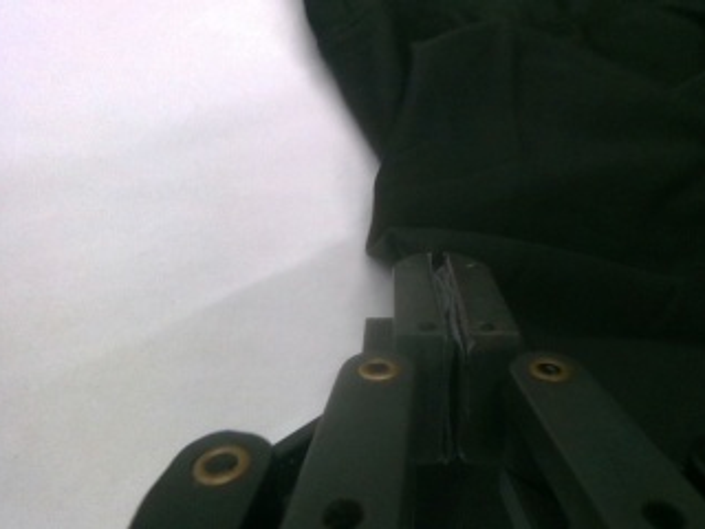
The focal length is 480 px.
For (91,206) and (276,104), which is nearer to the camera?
(91,206)

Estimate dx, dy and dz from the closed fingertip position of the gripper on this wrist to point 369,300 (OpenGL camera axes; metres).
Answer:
(-0.014, -0.002, -0.020)

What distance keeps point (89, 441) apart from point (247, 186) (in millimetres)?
76

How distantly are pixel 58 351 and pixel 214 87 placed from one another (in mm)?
92

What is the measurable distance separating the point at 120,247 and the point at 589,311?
5.03 inches

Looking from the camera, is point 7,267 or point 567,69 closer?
point 7,267

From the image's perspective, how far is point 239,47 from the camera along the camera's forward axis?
0.557 ft

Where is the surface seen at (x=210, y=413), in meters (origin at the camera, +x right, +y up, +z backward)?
(-0.032, -0.034, -0.113)

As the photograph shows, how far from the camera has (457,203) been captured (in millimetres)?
136

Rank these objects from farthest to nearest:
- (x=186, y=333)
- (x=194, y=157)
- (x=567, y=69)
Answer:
(x=567, y=69), (x=194, y=157), (x=186, y=333)

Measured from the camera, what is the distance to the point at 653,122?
170mm

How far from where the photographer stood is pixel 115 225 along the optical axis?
13.1cm

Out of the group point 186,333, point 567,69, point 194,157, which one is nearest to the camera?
point 186,333

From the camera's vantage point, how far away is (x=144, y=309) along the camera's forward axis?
0.399ft

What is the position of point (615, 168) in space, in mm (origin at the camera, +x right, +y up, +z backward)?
(91, 33, -158)

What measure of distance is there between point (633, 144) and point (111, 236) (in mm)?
172

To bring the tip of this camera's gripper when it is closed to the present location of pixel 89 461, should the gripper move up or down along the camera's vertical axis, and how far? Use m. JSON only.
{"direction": "down", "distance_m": 0.034}

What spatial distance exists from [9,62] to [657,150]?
214 mm

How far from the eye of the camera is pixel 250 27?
17.5cm

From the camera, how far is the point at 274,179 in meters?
0.15

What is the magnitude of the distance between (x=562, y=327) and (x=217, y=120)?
0.12 m

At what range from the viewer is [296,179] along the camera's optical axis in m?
0.15

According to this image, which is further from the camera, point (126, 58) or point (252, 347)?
point (126, 58)

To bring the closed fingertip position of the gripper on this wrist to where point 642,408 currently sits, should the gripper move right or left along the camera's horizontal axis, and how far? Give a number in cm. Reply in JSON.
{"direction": "right", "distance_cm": 5.5}

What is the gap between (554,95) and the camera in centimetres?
17.1

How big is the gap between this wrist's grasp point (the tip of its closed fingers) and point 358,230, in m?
0.04

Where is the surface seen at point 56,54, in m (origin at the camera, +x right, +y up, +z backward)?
(-0.091, 0.065, -0.154)
